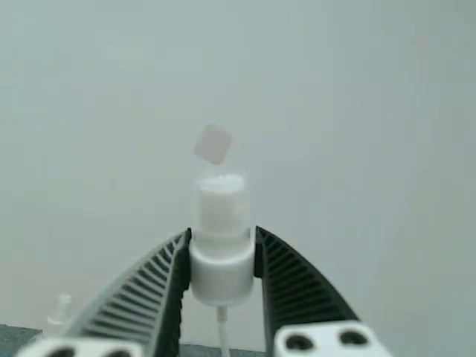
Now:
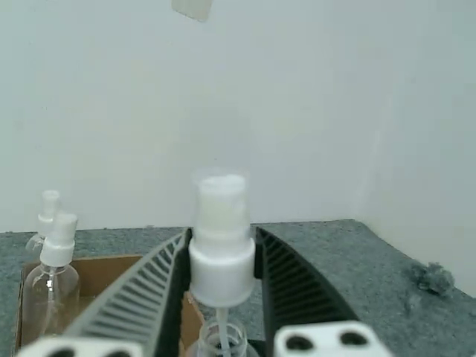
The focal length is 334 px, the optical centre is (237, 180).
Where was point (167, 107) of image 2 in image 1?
[169, 231]
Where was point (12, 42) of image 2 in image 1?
[56, 166]
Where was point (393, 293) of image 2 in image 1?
out of view
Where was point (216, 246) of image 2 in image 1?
moved
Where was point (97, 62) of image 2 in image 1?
[119, 188]
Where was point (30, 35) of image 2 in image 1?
[72, 162]
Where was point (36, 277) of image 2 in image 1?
out of view
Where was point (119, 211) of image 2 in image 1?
hidden
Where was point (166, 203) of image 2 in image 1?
hidden
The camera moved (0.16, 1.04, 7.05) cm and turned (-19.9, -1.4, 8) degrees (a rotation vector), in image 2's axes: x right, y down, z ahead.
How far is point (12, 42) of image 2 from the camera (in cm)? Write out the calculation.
Same point in image 1: (56, 166)
Lens distortion: small
With the camera's turn undone = (56, 166) rotated by (19.9, 1.4, -8) degrees = (47, 72)
Disparity in x = 47 - 12 = 35 px
Pixels from centre = 47 - 237 = -190 px
Depth = (focal length × move right - pixels from centre × move ahead) / disparity = (334 × 0.16 - (-190) × 7.05) / 35 = (53.44 - (-1339.5)) / 35 = 1392.94 / 35 = 39.8 cm
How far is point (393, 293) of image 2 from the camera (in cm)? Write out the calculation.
Same point in image 1: out of view, so can't triangulate
Estimated depth ≈ 59.0 cm
